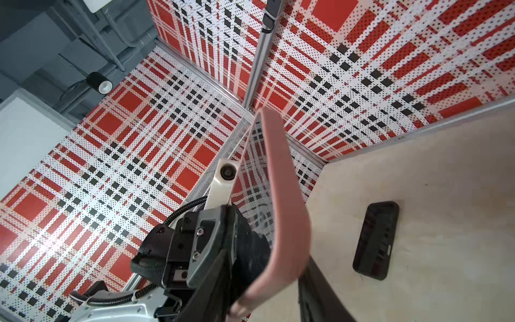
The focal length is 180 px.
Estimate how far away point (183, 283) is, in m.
0.177
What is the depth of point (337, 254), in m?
0.454
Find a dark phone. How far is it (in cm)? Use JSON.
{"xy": [371, 263], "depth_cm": 35.2}
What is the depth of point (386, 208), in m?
0.388
